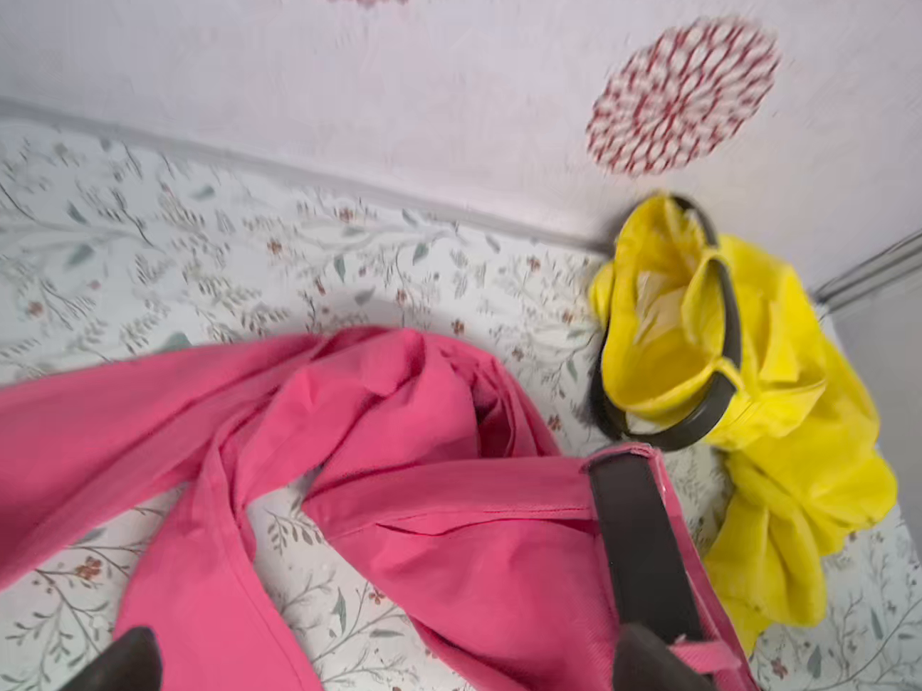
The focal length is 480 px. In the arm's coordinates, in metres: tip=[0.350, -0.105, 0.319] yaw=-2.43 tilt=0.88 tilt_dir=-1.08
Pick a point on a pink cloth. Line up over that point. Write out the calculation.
Pink cloth: pixel (448, 499)
Spot straight below the gripper: (289, 604)
Offset right in the image ≈ 0.083 m
Offset up in the image ≈ 0.059 m
Image right, in the arm's axes = (cos(yaw), sin(yaw)) = (cos(-2.43), sin(-2.43)) = (-0.757, -0.653)
Image up, in the arm's axes = (-sin(yaw), cos(yaw)) = (0.653, -0.757)
Move = offset right × image right + offset up × image up = 0.083 × (-0.757, -0.653) + 0.059 × (0.653, -0.757) = (-0.024, -0.099) m
New position = tip + move = (0.350, -0.105) + (-0.024, -0.099) = (0.326, -0.204) m
Distance to move = √((-0.024)² + (-0.099)²) = 0.102 m
Lined up before the move (within 0.02 m)? 0.102 ≥ 0.02, so no
